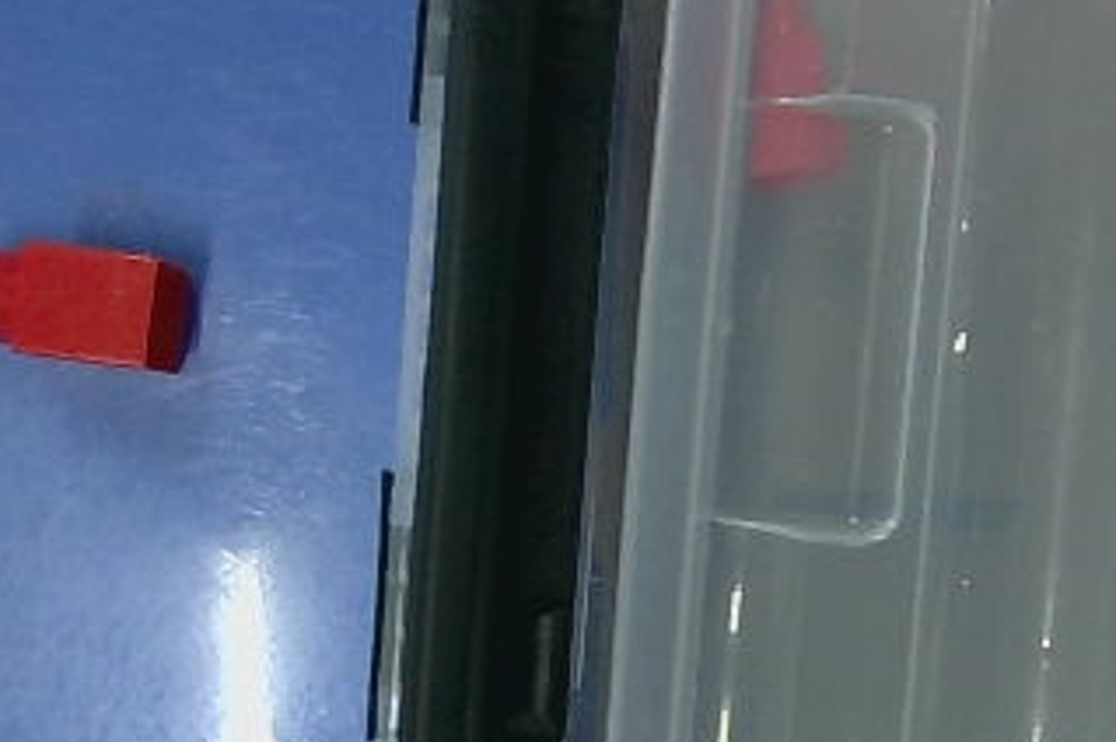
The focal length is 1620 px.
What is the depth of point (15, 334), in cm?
44.5
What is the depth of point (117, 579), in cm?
47.9
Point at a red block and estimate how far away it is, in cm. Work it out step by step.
Position in the image: (50, 302)
Edge pixels: (66, 359), (81, 248)
Size in the image = √((81 − 66)² + (359 − 248)²) = 112 px
Physical size ≈ 3.1 cm
Depth = focal length × physical size / size in the image = 1620 × 3.1 / 112 = 44.8 cm
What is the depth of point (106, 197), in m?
0.475
